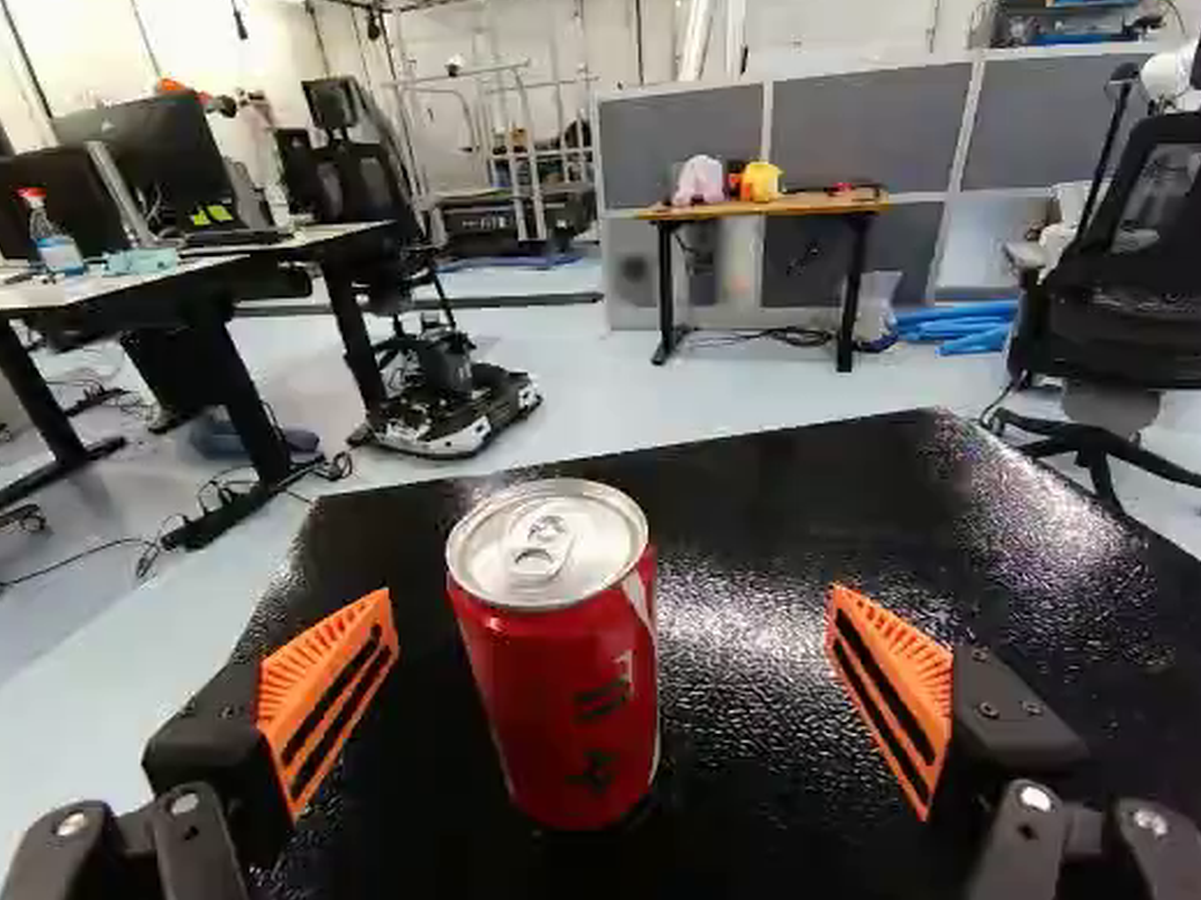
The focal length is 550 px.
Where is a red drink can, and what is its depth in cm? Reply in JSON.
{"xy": [556, 681], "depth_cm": 14.6}
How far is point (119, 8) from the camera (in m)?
5.344
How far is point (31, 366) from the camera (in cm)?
205.9
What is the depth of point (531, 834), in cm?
18.6
